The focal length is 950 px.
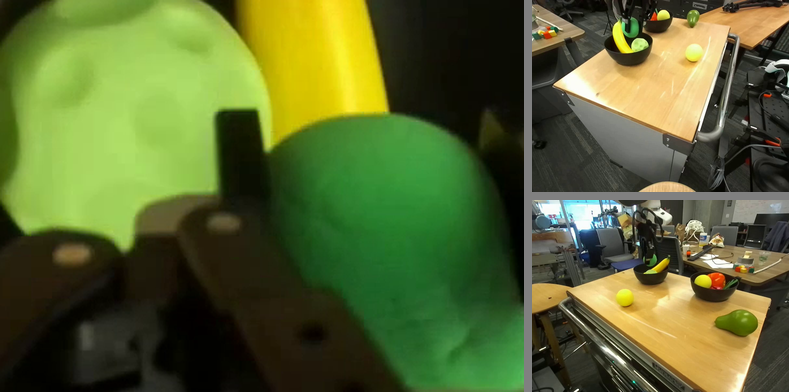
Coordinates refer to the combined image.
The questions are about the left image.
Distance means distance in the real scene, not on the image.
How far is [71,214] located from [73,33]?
3.7 centimetres

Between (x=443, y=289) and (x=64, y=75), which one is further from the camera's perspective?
(x=64, y=75)

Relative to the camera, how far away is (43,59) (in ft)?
0.616

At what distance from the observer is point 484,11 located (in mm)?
245

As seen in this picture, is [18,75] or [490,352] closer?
[490,352]

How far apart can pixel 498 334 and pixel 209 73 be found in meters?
0.081

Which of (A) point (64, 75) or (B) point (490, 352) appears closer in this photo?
(B) point (490, 352)

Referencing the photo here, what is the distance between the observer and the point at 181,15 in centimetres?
19.2

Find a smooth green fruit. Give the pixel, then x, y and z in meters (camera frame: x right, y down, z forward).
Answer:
(388, 234), at (0.019, 0.006, 0.142)

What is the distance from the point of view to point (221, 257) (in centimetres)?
11.7

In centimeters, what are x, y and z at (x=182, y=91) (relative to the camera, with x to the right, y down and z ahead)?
(-1.6, -2.1, 18.9)

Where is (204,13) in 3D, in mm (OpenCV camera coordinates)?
(-12, -38, 197)

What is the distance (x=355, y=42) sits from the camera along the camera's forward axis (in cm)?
22.0

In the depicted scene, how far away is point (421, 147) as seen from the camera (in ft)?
0.498

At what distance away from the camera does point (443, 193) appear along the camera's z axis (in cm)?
14.6

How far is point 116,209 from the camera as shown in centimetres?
19.3

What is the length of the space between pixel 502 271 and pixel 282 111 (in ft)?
0.283

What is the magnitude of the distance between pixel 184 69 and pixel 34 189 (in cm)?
3.9
